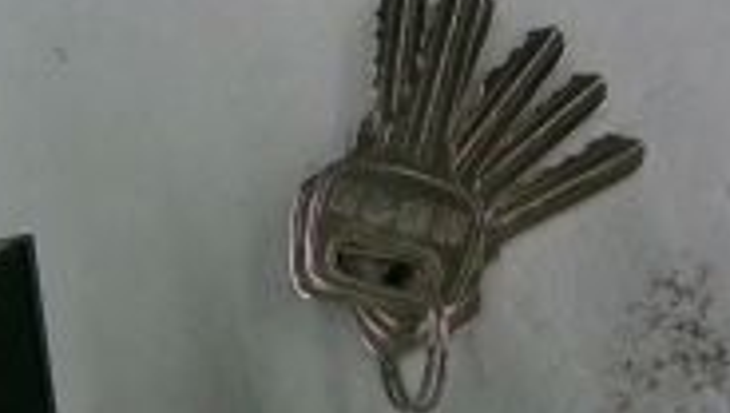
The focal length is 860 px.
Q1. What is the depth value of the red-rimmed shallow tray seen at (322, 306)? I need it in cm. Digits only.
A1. No red-rimmed shallow tray in view

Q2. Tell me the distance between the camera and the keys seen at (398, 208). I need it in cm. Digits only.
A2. 12.4

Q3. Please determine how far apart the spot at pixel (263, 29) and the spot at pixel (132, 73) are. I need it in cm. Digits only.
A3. 2.2

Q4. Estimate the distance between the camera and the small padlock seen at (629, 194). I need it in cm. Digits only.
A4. Not in view

